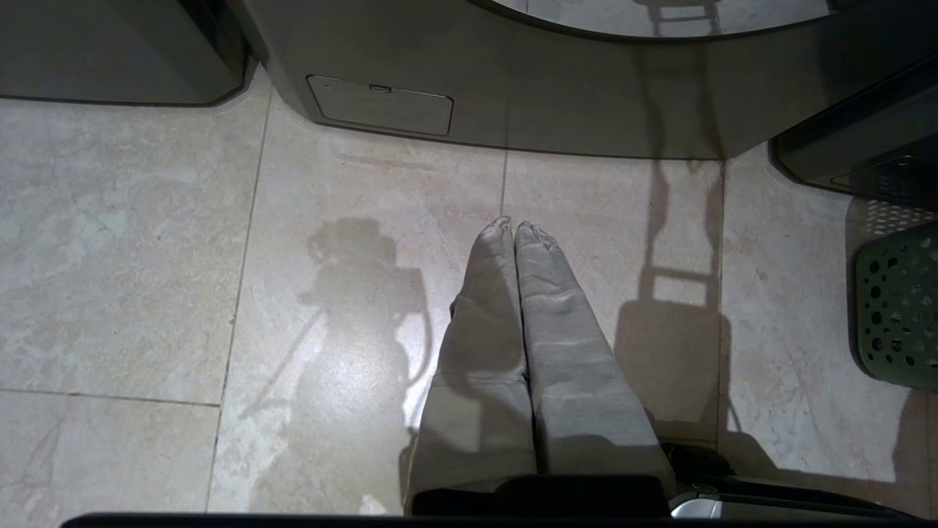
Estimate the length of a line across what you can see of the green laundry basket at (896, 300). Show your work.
Physical size ≈ 20.2 cm
Opposite edges: (896, 234), (896, 383)
Size in pixels = 383 − 234 = 149 px
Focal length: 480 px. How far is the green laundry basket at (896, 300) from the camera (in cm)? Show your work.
Distance = focal length × physical size ÷ size in pixels = 480 × 20.2 ÷ 149 = 65.1 cm
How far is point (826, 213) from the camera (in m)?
0.723
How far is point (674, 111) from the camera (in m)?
0.541
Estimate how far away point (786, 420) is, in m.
0.679
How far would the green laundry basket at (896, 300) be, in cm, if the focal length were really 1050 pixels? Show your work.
Distance = focal length × physical size ÷ size in pixels = 1050 × 20.2 ÷ 149 = 142.3 cm
